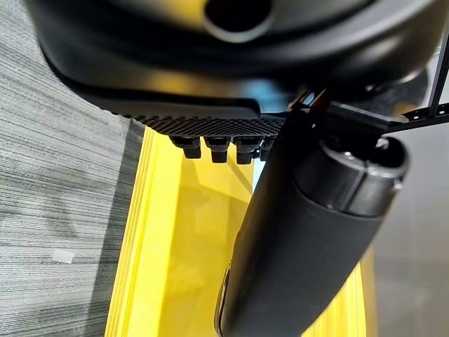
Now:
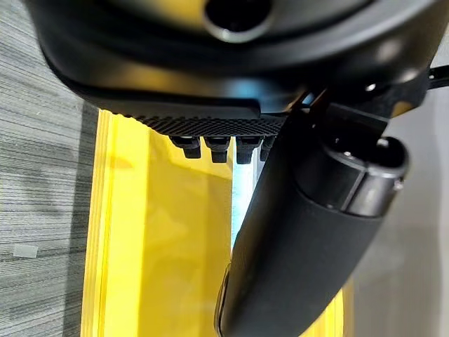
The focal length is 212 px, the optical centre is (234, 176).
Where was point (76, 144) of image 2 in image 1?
[118, 165]
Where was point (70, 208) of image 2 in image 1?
[106, 220]
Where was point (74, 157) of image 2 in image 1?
[114, 176]
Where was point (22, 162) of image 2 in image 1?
[73, 177]
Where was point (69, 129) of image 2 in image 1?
[114, 152]
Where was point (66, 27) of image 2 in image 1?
on the gripper
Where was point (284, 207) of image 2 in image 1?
on the gripper
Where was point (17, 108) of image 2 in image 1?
[75, 132]
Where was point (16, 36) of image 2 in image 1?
hidden
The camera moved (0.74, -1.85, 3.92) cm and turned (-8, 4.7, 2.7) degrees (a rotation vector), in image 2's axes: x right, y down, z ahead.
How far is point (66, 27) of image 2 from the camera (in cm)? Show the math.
Same point in image 1: it moves with the camera, so can't triangulate
Estimated depth ≈ 4.3 cm
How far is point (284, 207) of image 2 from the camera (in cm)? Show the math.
Same point in image 1: it moves with the camera, so can't triangulate
Estimated depth ≈ 6.5 cm
